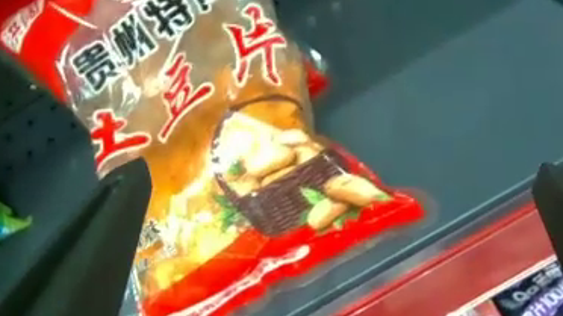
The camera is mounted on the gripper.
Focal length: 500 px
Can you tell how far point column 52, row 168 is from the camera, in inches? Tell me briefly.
Somewhere near 18.3in.

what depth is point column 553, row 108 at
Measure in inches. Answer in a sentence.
I'd estimate 11.1in.

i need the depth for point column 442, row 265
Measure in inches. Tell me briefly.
Roughly 10.0in from the viewpoint.

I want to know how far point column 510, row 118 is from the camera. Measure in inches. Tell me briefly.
About 11.4in from the camera.

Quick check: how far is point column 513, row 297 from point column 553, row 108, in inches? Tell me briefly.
Around 15.9in, point to point.

